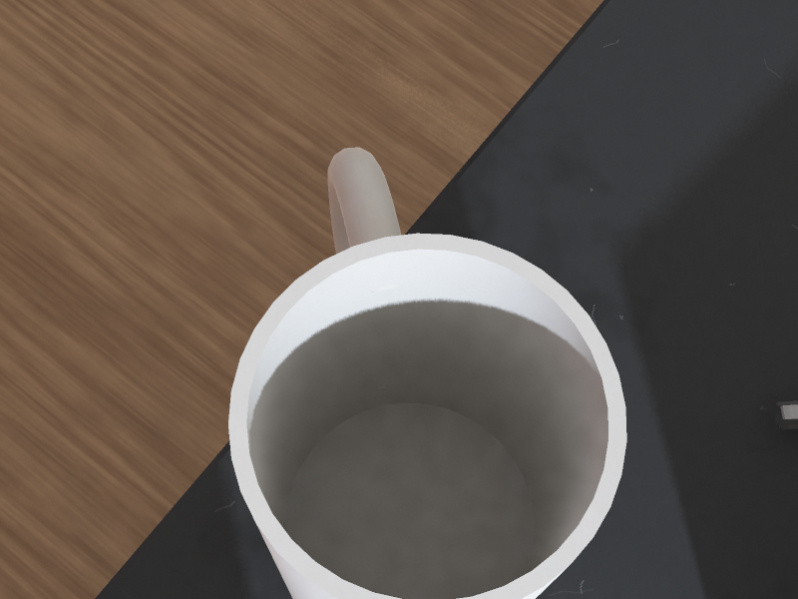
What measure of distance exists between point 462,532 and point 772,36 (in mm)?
169

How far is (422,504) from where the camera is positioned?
29.1 cm

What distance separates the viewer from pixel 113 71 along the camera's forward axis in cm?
103.2

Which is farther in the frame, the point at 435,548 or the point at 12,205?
the point at 12,205

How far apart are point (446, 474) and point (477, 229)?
0.222 feet

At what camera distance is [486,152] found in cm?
33.0

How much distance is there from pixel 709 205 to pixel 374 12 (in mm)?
774

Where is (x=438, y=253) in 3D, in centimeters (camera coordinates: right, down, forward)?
(0.7, -0.8, 21.1)

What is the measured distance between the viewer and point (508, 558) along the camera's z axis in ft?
0.943

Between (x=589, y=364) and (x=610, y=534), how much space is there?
10.0 cm

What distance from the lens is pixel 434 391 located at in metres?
0.289

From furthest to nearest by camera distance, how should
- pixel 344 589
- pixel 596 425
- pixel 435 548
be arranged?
1. pixel 435 548
2. pixel 596 425
3. pixel 344 589

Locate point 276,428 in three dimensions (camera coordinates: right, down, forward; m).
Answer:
(-0.024, 0.026, 0.243)

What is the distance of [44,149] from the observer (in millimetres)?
1005

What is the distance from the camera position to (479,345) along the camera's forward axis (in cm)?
25.0

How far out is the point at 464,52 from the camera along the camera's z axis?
104.6 centimetres
